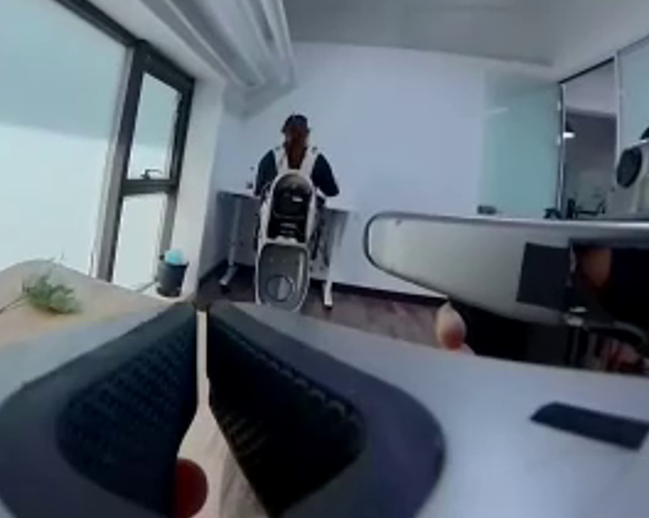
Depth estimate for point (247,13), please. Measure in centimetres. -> 175.6 centimetres
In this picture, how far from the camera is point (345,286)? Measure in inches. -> 154.2 inches
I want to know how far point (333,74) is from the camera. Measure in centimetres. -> 353.6 centimetres
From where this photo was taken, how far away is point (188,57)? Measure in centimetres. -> 201.5 centimetres
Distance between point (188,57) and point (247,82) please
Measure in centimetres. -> 132.5 centimetres
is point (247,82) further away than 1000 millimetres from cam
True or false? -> true
